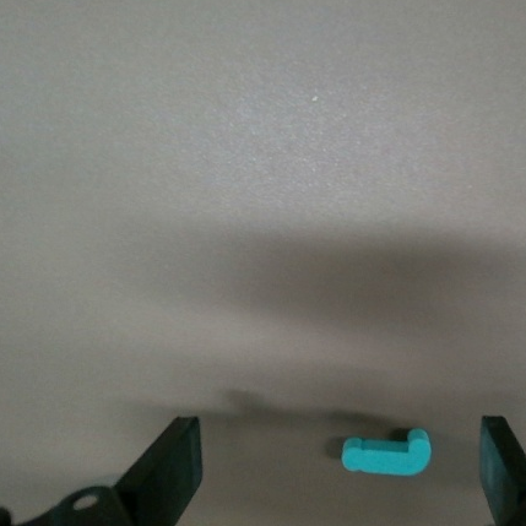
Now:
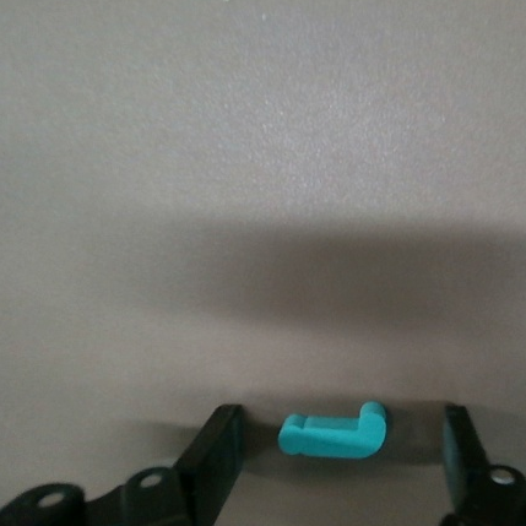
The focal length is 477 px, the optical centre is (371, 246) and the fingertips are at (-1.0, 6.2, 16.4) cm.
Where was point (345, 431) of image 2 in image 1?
[398, 453]
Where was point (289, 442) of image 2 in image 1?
[350, 460]
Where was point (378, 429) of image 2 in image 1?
[424, 451]
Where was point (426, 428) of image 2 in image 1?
[459, 437]
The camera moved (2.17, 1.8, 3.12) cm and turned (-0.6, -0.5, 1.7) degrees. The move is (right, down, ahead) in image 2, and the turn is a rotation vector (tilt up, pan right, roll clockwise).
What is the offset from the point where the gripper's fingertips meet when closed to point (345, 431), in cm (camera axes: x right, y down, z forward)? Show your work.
Match in image 1: (398, 453)
Lens distortion: small
Corrected for the turn = (398, 453) rotated by (0.6, 0.5, -1.7) degrees = (408, 446)
Shift in x = 408 - 345 = 63 px
Pixels from centre = 408 - 371 = 37 px
Depth = (focal length * move right - pixels from centre * move ahead) / shift = (477 * 2.17 - 37 * 3.12) / 63 = (1035.09 - 115.44) / 63 = 919.65 / 63 = 14.6 cm
Right of the camera = (x - centre x) * depth / focal length = (345 - 371) * 14.6 / 477 = -0.8 cm
Down from the camera = (y - centre y) * depth / focal length = (431 - 246) * 14.6 / 477 = 5.7 cm
Offset = (right, down, depth) - fingertips = (-0.8, 5.7, 14.6) - (-1.0, 6.2, 16.4) = (0.2, -0.5, -1.8) cm
Between the fingers? yes
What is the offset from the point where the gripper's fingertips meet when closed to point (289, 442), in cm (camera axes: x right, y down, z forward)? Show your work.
Match in image 1: (350, 460)
Lens distortion: small
Corrected for the turn = (350, 460) rotated by (0.6, 0.5, -1.7) degrees = (361, 454)
Shift in x = 361 - 289 = 72 px
Pixels from centre = 361 - 371 = -10 px
Depth = (focal length * move right - pixels from centre * move ahead) / shift = (477 * 2.17 - (-10) * 3.12) / 72 = (1035.09 - (-31.2)) / 72 = 1066.29 / 72 = 14.8 cm
Right of the camera = (x - centre x) * depth / focal length = (289 - 371) * 14.8 / 477 = -2.5 cm
Down from the camera = (y - centre y) * depth / focal length = (442 - 246) * 14.8 / 477 = 6.1 cm
Offset = (right, down, depth) - fingertips = (-2.5, 6.1, 14.8) - (-1.0, 6.2, 16.4) = (-1.5, -0.1, -1.6) cm
Between the fingers? yes
